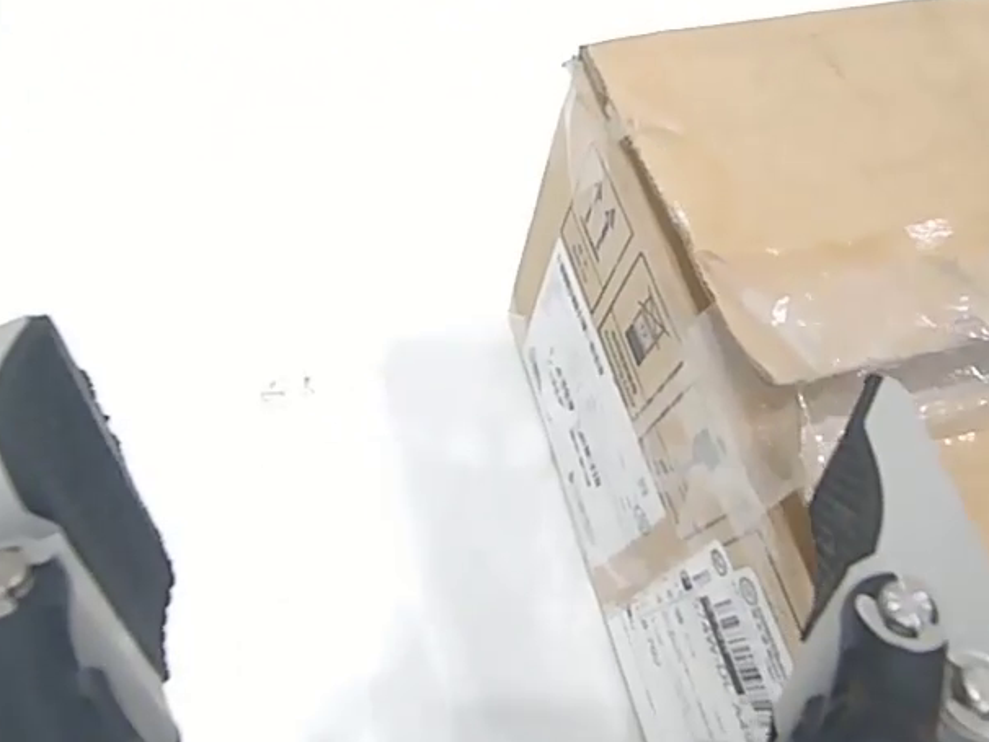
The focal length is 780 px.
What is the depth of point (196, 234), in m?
0.37
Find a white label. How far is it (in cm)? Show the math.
Location: (609, 490)
Opposite edges: (537, 303), (629, 541)
Size in the image = √((629 - 537)² + (541 - 303)²) = 255 px
Real size ≈ 9.7 cm
Distance from the camera = focal length · real size / size in the image = 780 · 9.7 / 255 = 29.7 cm
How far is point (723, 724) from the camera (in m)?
0.22
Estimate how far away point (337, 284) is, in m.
0.37
